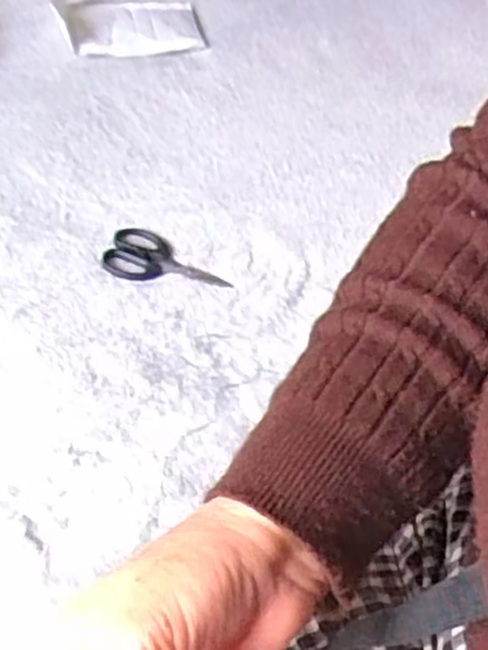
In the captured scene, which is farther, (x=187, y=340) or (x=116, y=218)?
(x=116, y=218)

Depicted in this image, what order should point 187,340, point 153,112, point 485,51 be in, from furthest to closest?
point 485,51 > point 153,112 > point 187,340

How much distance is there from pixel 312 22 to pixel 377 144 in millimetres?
234

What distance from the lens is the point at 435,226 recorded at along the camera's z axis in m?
0.324

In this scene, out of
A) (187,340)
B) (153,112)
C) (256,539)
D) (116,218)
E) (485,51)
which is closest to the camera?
(256,539)

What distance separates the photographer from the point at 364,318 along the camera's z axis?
30.5 centimetres

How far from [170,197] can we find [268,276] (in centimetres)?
13.4

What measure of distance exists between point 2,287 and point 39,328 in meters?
0.058

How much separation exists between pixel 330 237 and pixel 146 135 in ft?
0.771

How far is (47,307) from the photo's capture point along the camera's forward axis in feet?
2.074

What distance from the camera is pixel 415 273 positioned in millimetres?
313

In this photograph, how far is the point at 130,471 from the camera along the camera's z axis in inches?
20.81

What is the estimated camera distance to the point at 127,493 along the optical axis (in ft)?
1.694

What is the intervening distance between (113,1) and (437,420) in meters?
0.865

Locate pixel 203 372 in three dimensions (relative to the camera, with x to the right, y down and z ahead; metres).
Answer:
(-0.033, 0.039, 0.610)

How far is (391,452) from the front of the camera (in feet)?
0.926

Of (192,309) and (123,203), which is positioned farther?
(123,203)

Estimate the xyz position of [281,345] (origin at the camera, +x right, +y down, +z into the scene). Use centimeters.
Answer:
(3.1, 1.8, 64.1)

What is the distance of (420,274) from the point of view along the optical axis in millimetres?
312

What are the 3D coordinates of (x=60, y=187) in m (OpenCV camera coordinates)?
(-0.182, -0.135, 0.752)

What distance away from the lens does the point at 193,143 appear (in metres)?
0.807

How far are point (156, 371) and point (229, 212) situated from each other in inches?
8.16

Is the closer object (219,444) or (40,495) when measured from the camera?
(40,495)
